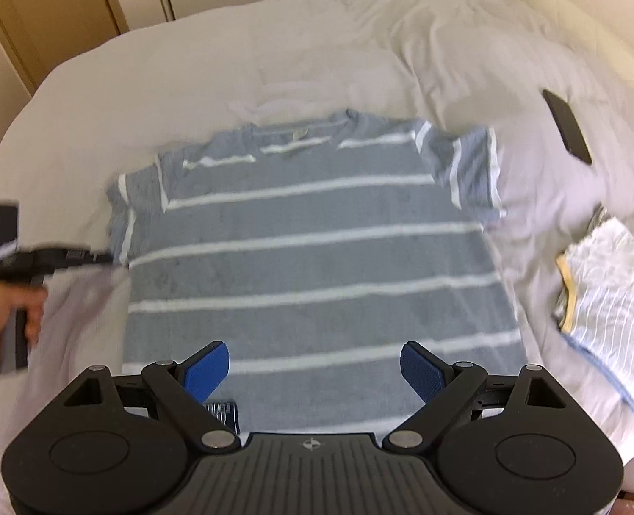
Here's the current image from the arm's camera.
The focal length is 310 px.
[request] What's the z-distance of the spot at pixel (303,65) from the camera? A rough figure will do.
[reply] 59 centimetres.
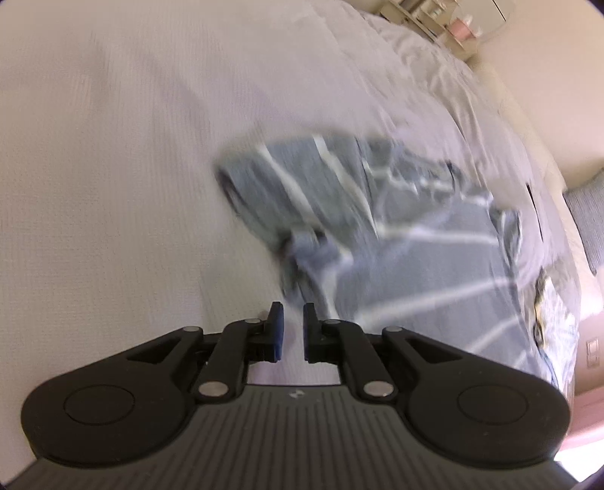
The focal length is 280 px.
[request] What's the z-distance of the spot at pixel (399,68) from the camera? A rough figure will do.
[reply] 57 centimetres.
